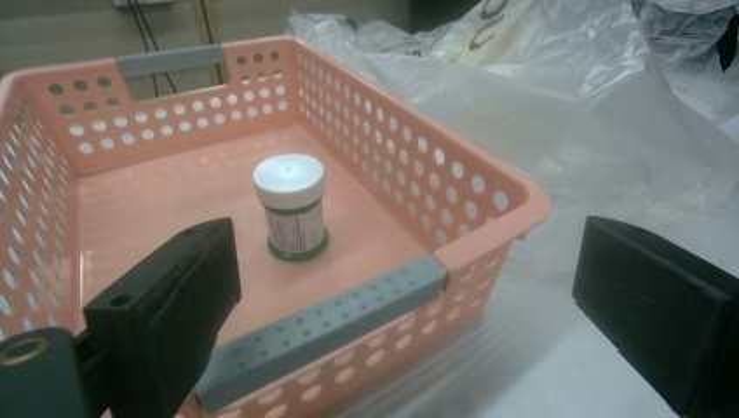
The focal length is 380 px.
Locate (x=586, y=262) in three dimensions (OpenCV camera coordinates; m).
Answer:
(0.050, 0.012, 0.087)

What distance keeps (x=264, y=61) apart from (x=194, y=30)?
1.250m

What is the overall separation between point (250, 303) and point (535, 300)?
6.42 inches

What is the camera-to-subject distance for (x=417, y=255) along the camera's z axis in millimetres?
242

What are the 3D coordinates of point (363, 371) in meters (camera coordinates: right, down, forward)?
(-0.003, 0.071, 0.166)

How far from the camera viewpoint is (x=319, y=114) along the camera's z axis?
1.080ft

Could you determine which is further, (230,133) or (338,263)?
(230,133)

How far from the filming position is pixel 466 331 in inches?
7.88

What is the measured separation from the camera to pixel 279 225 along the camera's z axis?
222mm

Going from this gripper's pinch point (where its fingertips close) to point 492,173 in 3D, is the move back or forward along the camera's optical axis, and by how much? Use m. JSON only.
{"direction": "forward", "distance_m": 0.063}

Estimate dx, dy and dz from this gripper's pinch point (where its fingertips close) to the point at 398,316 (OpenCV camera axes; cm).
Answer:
(0.0, 2.7, 1.0)

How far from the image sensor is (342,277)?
0.751 ft

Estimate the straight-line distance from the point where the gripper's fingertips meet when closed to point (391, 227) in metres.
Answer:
0.148

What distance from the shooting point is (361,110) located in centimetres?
26.6

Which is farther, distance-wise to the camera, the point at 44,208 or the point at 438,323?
the point at 44,208

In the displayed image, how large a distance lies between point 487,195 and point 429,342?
78mm

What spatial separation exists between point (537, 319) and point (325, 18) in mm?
344

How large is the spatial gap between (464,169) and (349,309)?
108 millimetres

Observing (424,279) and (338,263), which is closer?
(424,279)

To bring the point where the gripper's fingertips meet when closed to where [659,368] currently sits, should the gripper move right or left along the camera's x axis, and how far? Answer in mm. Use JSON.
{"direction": "right", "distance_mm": 44}

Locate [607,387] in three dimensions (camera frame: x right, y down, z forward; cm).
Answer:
(11.3, 8.5, 17.9)

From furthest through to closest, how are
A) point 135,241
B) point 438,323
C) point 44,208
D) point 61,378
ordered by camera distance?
point 135,241 > point 44,208 > point 438,323 > point 61,378

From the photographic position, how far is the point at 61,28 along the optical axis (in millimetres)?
1118

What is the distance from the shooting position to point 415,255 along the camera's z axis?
0.242 m

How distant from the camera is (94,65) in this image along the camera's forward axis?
0.918ft

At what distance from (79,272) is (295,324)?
194 mm

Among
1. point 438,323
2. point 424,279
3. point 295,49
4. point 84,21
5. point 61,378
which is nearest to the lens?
point 61,378
